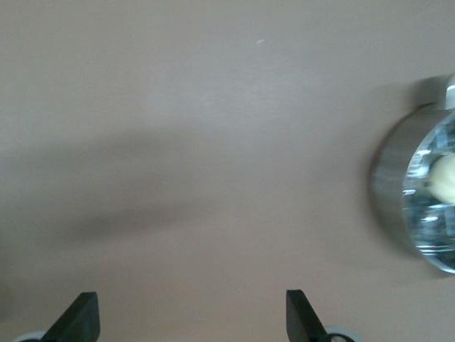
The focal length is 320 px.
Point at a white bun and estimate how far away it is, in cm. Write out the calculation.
Location: (452, 179)
Endpoints: (452, 153), (452, 204)
Span in pixels = 204 - 153 = 51 px
Real span ≈ 7.5 cm
Depth = focal length × real span / span in pixels = 320 × 7.5 / 51 = 47.1 cm
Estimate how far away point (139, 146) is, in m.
0.437
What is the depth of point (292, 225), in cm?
47.5
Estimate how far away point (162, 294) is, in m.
0.482
